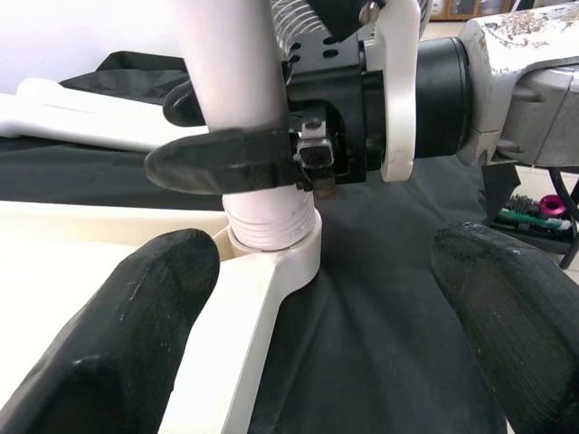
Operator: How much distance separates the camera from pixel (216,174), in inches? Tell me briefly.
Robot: Approximately 5.6 inches.
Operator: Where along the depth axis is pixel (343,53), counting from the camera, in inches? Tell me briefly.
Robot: Close to 5.2 inches.
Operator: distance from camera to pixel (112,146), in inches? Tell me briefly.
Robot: I'd estimate 12.6 inches.
